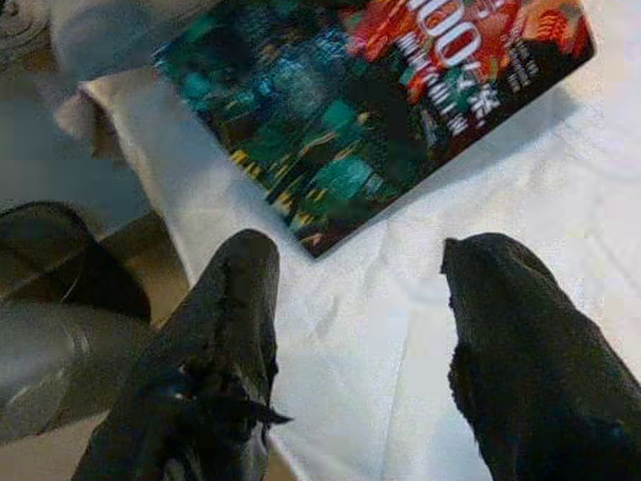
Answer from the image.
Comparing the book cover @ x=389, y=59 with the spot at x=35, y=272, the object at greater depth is the spot at x=35, y=272.
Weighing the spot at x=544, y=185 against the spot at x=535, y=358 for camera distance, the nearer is the spot at x=535, y=358.
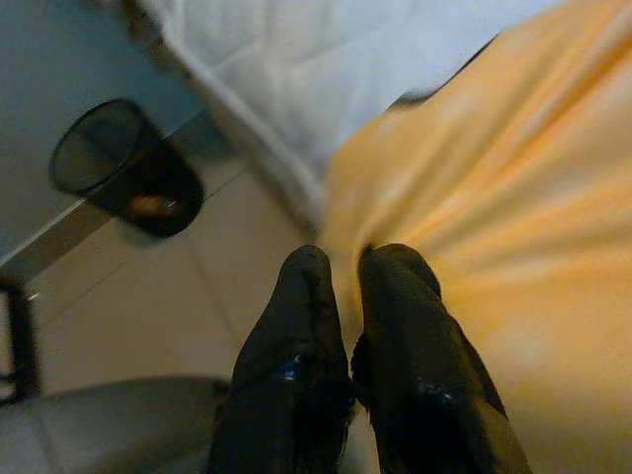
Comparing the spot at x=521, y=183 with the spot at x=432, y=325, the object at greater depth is the spot at x=521, y=183.
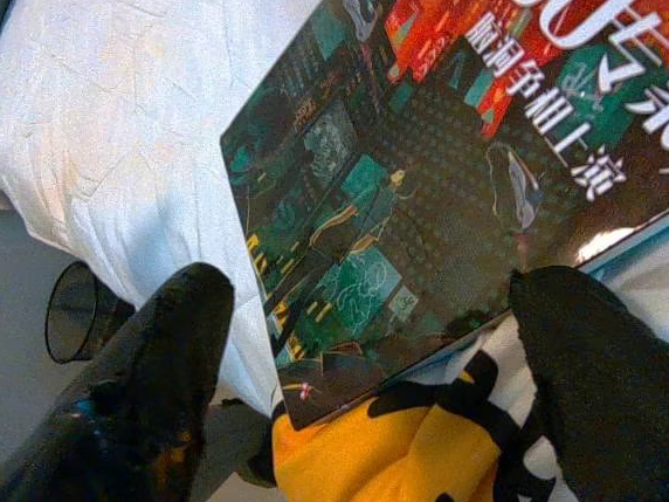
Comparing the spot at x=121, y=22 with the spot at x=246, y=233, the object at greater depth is the spot at x=121, y=22.
